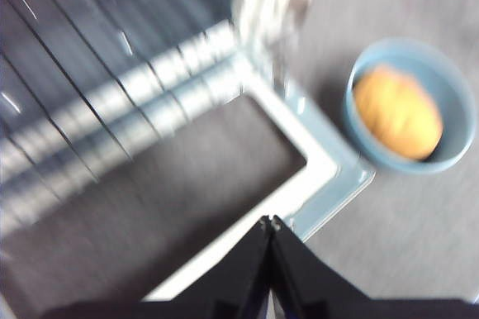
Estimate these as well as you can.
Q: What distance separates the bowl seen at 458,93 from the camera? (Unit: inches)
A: About 13.9 in.
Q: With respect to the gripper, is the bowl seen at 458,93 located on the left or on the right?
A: Right, that's it.
